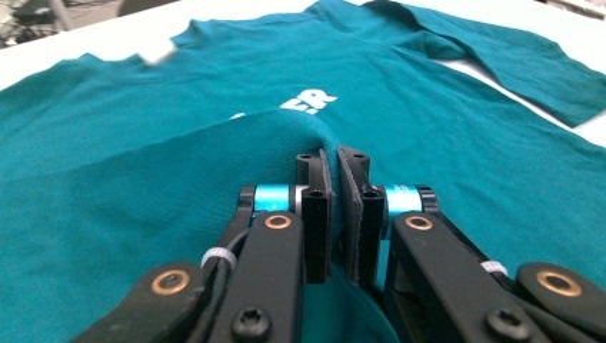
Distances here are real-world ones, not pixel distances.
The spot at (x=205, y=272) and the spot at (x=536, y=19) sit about 0.493 m from each other.
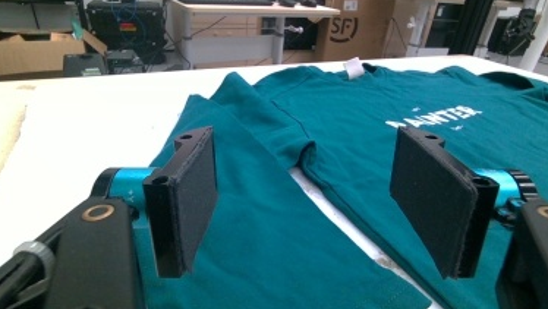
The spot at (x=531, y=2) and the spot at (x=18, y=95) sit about 3.004 m from each other.
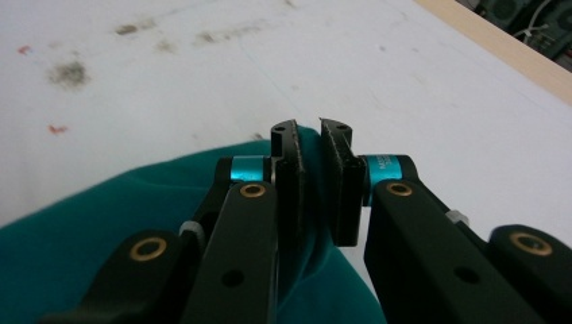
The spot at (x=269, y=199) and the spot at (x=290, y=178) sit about 0.018 m from each other.
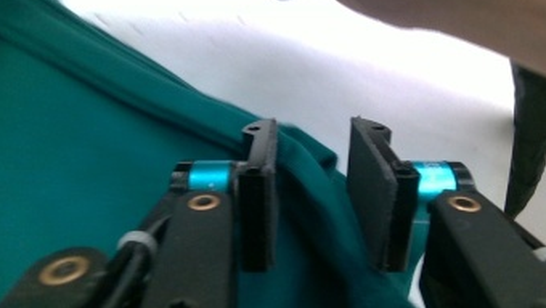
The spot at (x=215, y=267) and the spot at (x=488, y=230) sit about 0.051 m from each other.
